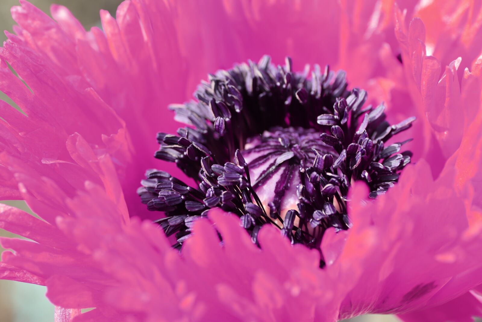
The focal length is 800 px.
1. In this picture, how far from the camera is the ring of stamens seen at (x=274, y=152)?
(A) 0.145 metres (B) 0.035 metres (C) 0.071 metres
(A)
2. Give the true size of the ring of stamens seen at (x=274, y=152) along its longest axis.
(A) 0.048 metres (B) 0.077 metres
(A)
